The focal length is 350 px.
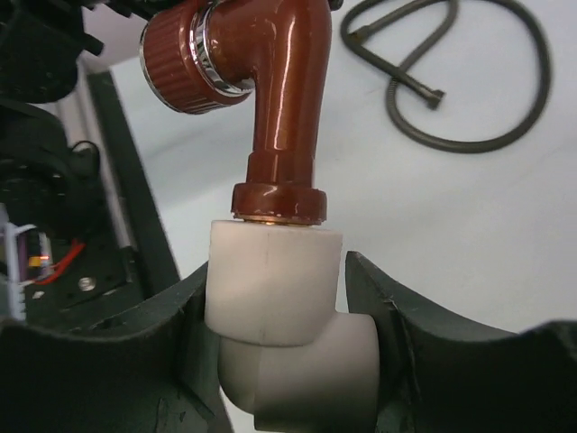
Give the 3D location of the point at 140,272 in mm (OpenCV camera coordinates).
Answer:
(-160, 56, 368)

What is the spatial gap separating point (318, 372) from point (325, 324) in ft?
0.04

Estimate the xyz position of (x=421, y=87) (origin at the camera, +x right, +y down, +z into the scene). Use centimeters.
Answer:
(16.2, -16.5, 44.1)

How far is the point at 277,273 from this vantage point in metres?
0.09

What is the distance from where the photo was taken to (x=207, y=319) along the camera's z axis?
0.299 ft

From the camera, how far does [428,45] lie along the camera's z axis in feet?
1.60

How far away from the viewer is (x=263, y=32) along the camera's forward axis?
0.10 m

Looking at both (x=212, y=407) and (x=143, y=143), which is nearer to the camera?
(x=212, y=407)

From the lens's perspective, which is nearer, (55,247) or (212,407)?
(212,407)

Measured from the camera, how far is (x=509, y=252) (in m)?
0.35

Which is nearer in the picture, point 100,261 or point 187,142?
point 100,261

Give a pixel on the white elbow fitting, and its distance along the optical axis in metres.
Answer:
(273, 271), 0.086 metres

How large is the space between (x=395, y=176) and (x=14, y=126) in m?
0.36

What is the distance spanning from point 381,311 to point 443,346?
0.03 meters

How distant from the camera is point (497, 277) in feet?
1.11

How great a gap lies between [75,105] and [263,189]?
20.40 inches

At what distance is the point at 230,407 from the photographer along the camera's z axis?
1.000 feet

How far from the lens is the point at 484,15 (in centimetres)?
52.3
